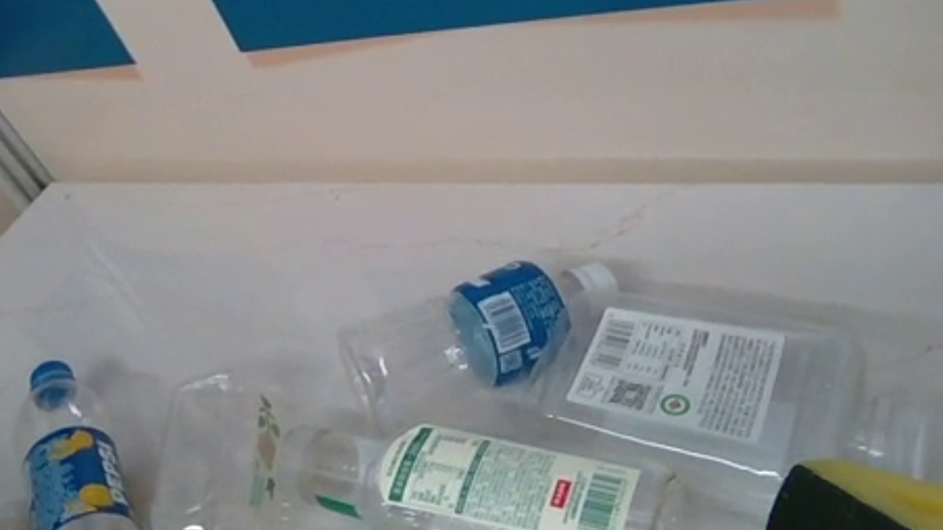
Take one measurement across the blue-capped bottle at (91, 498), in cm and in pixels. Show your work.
Real size ≈ 5.2 cm
Edge pixels: (32, 507), (126, 493)
Size in pixels = √((126 - 32)² + (507 - 493)²) = 95 px
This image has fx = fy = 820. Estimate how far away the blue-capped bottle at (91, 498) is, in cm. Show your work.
Depth = focal length × real size / size in pixels = 820 × 5.2 / 95 = 44.9 cm
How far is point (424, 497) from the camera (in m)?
0.364
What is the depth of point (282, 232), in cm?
66.5
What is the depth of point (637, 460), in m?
0.352
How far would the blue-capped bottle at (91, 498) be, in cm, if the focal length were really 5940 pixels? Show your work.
Depth = focal length × real size / size in pixels = 5940 × 5.2 / 95 = 325.1 cm
